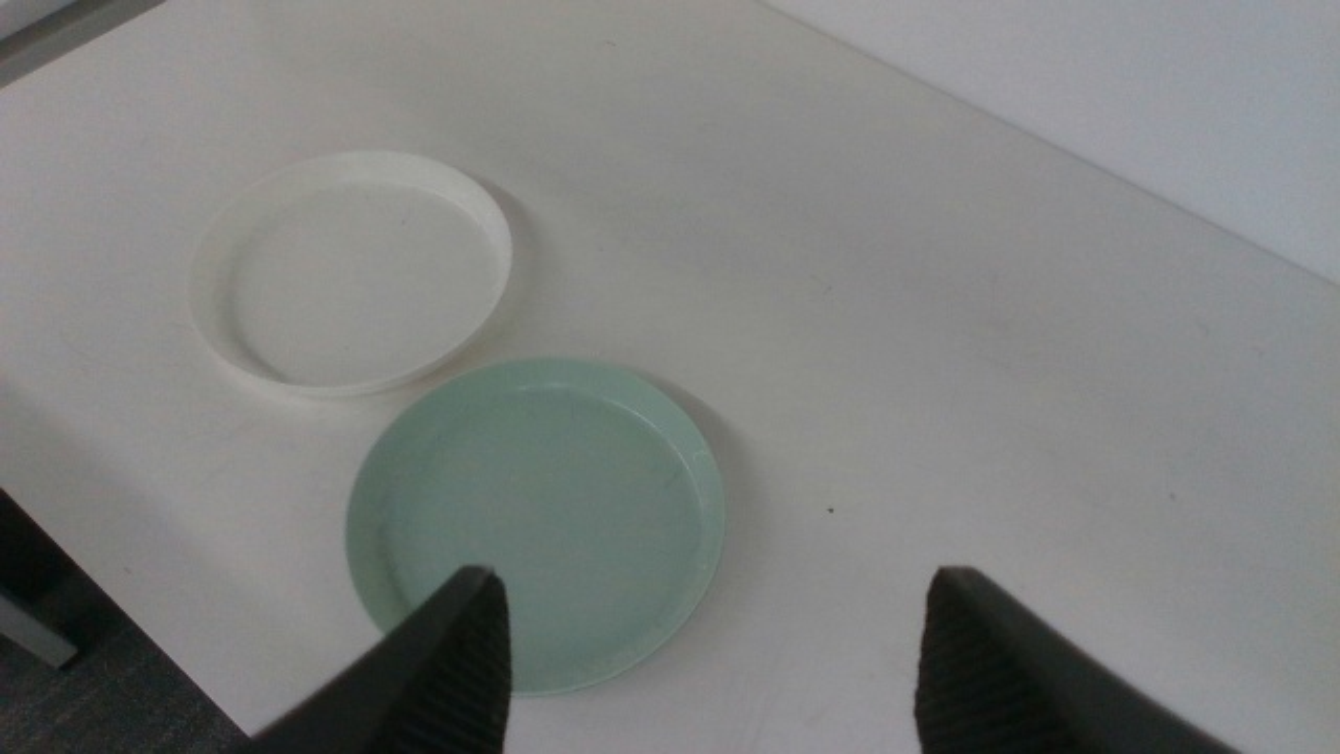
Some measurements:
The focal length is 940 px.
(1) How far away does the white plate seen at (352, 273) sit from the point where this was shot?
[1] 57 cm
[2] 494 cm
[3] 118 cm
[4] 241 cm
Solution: 1
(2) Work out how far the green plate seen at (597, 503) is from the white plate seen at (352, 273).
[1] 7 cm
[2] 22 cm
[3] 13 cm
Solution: 2
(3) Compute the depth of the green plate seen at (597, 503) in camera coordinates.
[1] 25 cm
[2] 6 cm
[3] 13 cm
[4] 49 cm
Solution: 4
